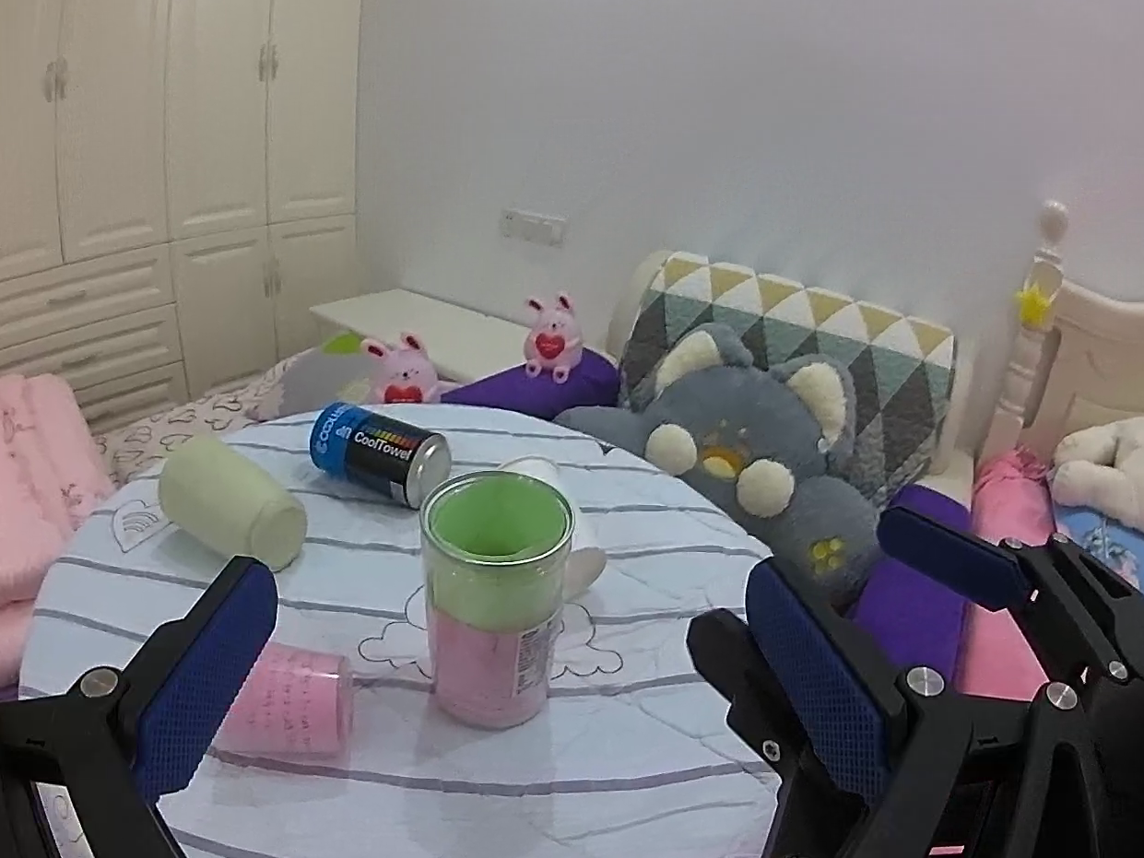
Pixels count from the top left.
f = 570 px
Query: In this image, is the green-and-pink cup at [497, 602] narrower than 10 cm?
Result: yes
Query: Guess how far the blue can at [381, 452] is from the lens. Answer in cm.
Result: 44.7 cm
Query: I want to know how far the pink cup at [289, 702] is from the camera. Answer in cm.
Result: 22.7 cm
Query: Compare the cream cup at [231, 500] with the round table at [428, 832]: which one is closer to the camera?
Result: the round table
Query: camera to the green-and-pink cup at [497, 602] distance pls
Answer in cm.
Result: 22.9 cm
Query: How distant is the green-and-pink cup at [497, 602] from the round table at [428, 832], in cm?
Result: 12.5 cm
